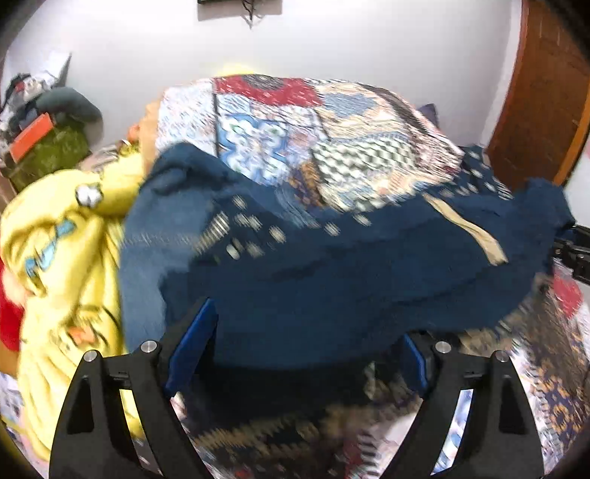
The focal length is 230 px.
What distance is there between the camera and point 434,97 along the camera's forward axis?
1.13m

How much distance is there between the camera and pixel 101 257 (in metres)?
0.18

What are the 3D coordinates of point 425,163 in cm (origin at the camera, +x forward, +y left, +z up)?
(38.1, -25.4, 14.8)

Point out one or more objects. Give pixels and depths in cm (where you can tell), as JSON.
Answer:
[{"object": "patchwork bedspread", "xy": [332, 120], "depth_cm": 39.3}, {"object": "yellow cartoon blanket", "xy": [57, 258]}, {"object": "navy garment", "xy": [352, 280]}]

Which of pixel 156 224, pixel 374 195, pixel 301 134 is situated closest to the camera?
pixel 156 224

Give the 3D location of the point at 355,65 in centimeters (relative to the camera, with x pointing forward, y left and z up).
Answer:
(95.3, -32.8, 93.8)

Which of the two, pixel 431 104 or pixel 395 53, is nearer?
pixel 395 53

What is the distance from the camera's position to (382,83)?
3.446ft

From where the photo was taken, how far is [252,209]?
0.623ft

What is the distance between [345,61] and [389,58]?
28.1 centimetres

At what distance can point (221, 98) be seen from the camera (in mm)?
336

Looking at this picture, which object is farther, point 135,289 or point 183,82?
point 183,82

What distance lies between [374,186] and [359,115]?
0.22 meters

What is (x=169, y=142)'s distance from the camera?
0.888ft

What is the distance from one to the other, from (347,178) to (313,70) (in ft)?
3.38

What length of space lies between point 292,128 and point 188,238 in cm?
26.7

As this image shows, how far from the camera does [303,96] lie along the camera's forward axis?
1.364 ft

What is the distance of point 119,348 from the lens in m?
0.15
